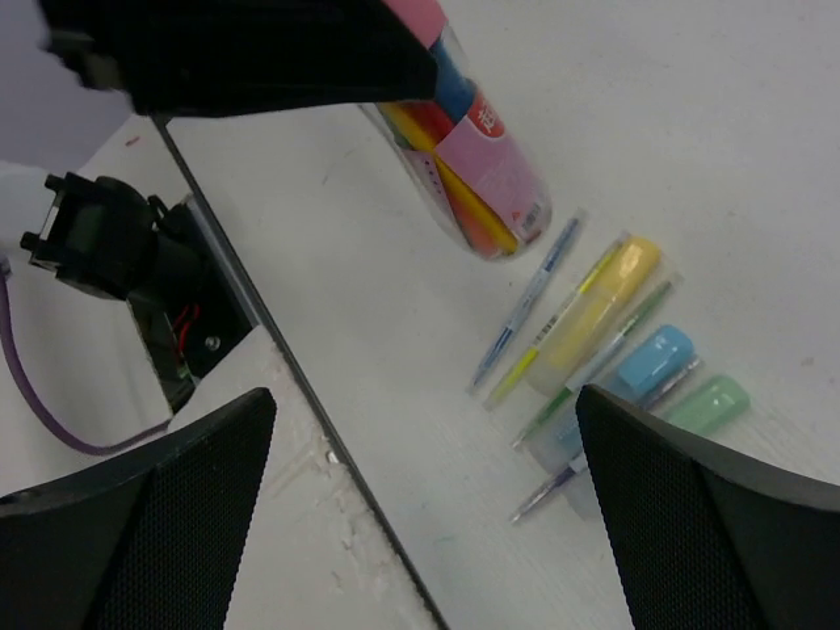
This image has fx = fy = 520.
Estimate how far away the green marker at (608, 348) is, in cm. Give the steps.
True size ≈ 15.3 cm
Edge pixels: (515, 448), (678, 275)
Apparent size = √((678 - 515)² + (448 - 275)²) = 238 px
Distance from the camera = focal length × true size / apparent size = 520 × 15.3 / 238 = 33.4 cm
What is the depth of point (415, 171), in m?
0.181
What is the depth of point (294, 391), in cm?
42.4
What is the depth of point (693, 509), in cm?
8.6
